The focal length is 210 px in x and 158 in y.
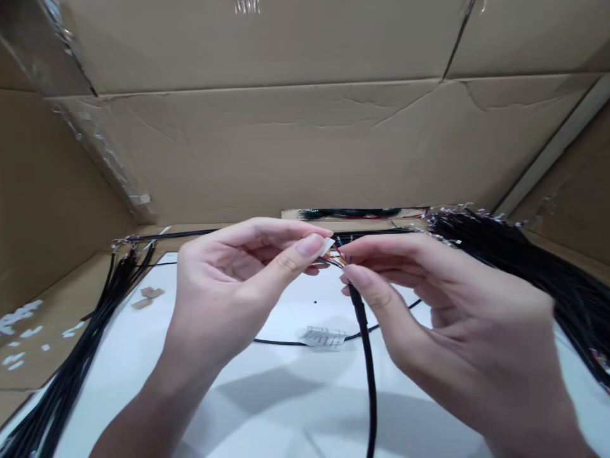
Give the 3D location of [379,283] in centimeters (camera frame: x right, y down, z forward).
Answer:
(3.6, 3.6, 10.7)

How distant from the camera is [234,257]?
0.118 meters

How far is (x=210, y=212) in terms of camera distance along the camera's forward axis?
0.640 meters

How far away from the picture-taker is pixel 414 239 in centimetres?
9.9

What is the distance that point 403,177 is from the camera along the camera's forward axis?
0.603m

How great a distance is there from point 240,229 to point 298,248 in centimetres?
3.4

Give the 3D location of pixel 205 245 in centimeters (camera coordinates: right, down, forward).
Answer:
(-5.2, 1.1, 10.2)

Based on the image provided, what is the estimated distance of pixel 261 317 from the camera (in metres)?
0.091

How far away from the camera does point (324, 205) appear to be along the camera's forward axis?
0.657 m

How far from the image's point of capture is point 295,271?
10.5 cm

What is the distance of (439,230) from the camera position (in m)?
0.631

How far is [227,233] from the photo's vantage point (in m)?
0.109

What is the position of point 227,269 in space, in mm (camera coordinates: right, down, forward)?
(-47, 33, 121)
